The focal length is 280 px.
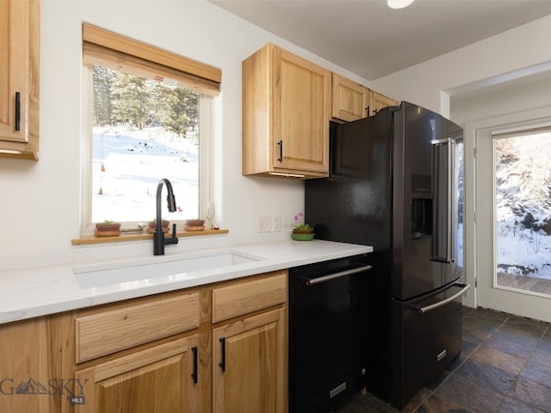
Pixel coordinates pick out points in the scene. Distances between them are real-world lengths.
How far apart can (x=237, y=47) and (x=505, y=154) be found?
2948 millimetres

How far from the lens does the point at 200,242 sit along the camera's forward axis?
1.80m

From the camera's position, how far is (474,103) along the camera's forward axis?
124 inches

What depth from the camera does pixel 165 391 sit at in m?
1.04

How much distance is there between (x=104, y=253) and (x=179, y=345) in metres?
0.72

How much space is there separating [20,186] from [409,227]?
78.1 inches

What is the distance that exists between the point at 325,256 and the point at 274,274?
0.33m

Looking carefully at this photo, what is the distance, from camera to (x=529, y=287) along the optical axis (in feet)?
9.30

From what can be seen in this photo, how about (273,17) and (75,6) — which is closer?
(75,6)

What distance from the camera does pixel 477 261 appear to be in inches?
123

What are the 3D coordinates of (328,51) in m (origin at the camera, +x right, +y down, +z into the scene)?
(0.48, -1.38, 2.48)

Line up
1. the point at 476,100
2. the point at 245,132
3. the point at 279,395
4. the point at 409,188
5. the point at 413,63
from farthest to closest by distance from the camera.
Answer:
the point at 476,100 > the point at 413,63 > the point at 245,132 > the point at 409,188 > the point at 279,395

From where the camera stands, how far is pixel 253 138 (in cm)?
189

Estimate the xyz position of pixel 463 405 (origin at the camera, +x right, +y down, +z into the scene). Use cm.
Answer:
(111, 117, 162)

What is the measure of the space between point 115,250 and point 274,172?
1021 mm

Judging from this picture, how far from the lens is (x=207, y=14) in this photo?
1869 millimetres

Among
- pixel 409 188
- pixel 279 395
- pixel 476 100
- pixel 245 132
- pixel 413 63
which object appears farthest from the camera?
pixel 476 100

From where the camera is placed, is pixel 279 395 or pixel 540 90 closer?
pixel 279 395

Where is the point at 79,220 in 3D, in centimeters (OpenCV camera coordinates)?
(-98, 7, 142)

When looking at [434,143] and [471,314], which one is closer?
[434,143]

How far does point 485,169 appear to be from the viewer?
3.05 m

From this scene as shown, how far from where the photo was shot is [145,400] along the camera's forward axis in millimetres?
1000

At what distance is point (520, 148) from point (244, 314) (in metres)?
3.33
